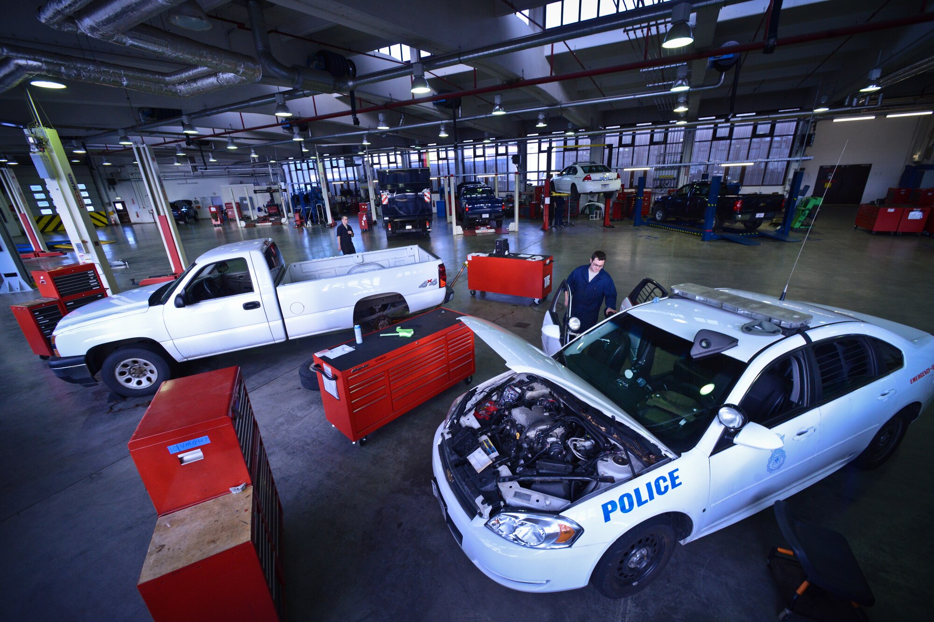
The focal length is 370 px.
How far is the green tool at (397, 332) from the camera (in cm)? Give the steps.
Edges: (380, 333), (413, 334)
True size across the view ≈ 36.0 cm
Size in pixels = sqrt((413 - 380)^2 + (334 - 333)^2) = 33 px
Distance from the camera = focal length * true size / size in pixels = 370 * 36.0 / 33 = 403.6 cm
